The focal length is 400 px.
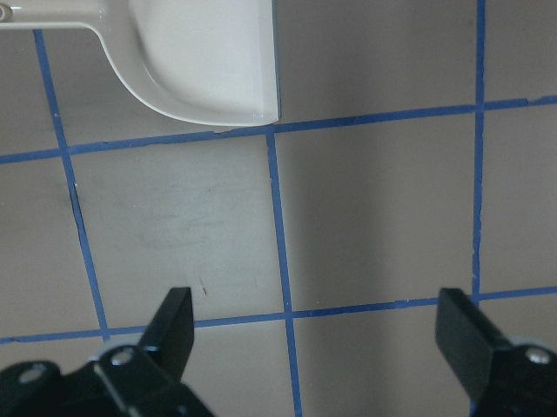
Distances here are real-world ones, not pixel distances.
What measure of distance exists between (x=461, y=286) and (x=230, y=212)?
0.976 ft

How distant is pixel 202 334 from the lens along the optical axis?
503mm

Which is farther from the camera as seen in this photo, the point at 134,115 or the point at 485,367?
the point at 134,115

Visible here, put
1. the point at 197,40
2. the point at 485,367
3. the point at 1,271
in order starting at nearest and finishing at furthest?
the point at 485,367
the point at 197,40
the point at 1,271

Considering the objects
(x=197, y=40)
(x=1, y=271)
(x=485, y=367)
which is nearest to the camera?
(x=485, y=367)

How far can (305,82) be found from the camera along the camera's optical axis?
1.490 ft

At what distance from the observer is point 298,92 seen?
45.6cm

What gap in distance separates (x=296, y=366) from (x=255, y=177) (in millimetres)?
245

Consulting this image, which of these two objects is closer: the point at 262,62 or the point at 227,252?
the point at 262,62

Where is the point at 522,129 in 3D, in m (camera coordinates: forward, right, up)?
(0.470, 0.281, 0.092)

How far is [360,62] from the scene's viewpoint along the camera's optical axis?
452 mm

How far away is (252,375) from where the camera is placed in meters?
0.511

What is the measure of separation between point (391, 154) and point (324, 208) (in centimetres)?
10.0

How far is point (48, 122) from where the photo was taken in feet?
1.492

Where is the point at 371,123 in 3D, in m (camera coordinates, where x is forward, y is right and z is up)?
(0.463, 0.102, 0.096)

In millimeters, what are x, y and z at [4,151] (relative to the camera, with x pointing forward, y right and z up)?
(457, -316, 64)

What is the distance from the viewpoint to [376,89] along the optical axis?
0.457 m

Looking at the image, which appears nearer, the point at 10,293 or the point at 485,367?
the point at 485,367

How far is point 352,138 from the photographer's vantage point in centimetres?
46.5

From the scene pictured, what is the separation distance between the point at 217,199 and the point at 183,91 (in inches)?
5.04

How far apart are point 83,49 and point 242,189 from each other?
23.4 cm

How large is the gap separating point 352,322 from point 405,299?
7.1cm

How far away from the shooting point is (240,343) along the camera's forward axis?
1.659 ft
